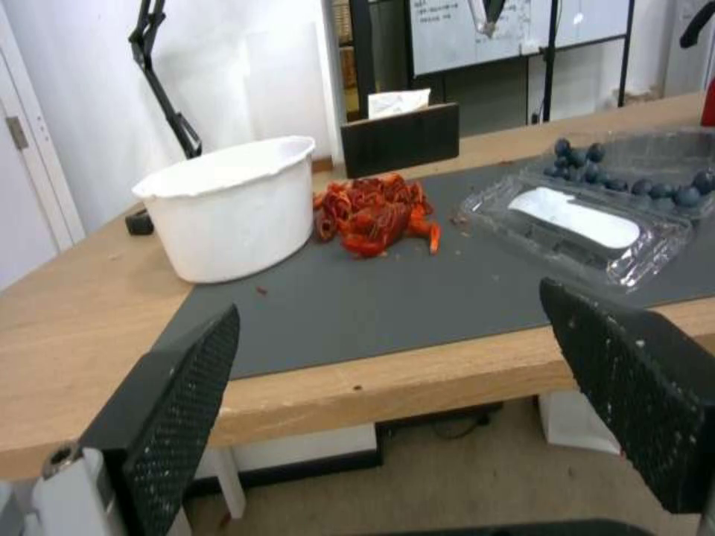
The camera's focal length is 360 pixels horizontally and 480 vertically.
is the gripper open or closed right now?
it's open, with the two fingers spread wide apart.
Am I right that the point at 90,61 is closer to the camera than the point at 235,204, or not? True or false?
false
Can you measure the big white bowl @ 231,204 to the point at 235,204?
About 0.4 cm, straight-line.
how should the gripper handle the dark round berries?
pinch them very gently so they don't get squashed.
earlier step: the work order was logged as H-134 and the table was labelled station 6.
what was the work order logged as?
h-134
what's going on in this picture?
a gripper is facing a wooden table with a grey mat, a white tub, a pile of red crayfish-like shells, and a clear plastic container with dark blue berries.
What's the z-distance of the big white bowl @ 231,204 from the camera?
Approximately 38.0 cm.
